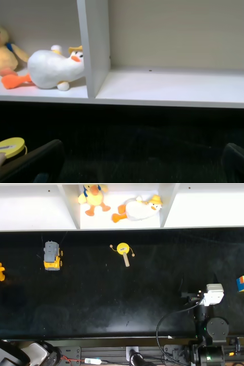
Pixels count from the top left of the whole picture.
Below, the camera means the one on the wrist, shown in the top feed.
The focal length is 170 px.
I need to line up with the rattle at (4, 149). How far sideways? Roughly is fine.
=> 0.25m to the left
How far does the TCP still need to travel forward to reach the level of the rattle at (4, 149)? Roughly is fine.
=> roughly 0.14m
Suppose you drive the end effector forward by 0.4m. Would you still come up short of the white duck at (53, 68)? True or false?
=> false
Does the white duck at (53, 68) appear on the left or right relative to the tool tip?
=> left
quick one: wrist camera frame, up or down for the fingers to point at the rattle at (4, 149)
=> down
